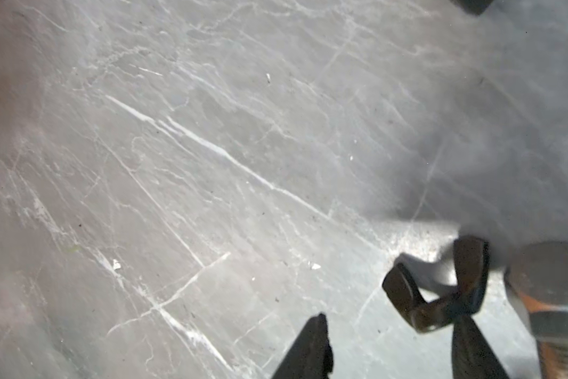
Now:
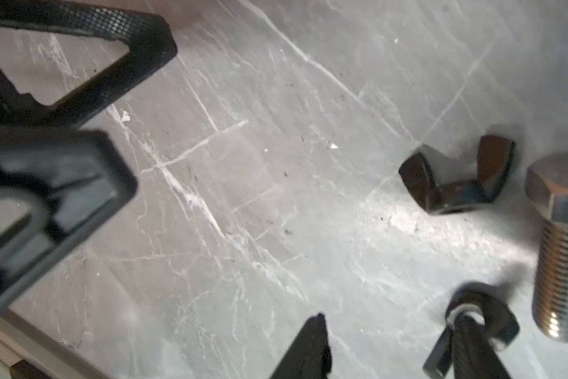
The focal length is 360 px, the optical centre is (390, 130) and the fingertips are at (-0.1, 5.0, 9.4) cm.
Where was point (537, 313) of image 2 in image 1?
out of view
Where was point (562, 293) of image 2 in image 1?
out of view
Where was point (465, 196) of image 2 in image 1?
[449, 313]
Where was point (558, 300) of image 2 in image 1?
out of view
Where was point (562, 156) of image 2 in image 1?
[537, 249]
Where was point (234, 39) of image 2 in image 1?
[201, 178]
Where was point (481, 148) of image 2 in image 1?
[456, 255]
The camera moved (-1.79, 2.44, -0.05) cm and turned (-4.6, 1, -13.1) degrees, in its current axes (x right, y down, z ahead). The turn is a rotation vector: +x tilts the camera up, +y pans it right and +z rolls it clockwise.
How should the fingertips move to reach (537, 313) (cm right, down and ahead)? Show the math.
Same point in image 1: out of view, so can't triangulate
Estimated depth ≈ 10.7 cm
Right of the camera ≈ 4.4 cm
Down from the camera ≈ 5.1 cm
From the fingertips = (right, down, depth) - fingertips = (4.4, 5.1, 10.7) - (-0.1, 5.0, 9.4) = (4.5, 0.1, 1.3) cm
Would the fingertips close on that exact spot? maybe
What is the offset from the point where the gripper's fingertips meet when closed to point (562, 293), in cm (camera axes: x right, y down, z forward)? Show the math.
Same point in image 1: out of view, so can't triangulate
Estimated depth ≈ 10.0 cm
Right of the camera ≈ 4.8 cm
Down from the camera ≈ 4.3 cm
From the fingertips = (right, down, depth) - fingertips = (4.8, 4.3, 10.0) - (-0.1, 5.0, 9.4) = (4.9, -0.7, 0.6) cm
Would the fingertips close on that exact spot? maybe
